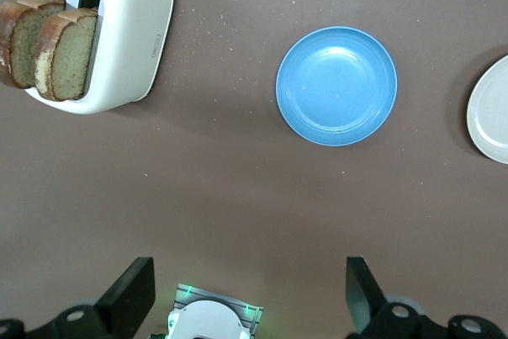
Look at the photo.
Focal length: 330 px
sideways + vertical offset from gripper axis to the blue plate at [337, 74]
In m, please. 0.120 meters to the right / 0.139 meters up
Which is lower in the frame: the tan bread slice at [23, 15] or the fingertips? The fingertips
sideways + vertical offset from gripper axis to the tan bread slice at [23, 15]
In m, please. 0.255 meters to the left / 0.179 meters up
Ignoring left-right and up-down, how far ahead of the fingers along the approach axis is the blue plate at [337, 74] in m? Roughly 0.399 meters
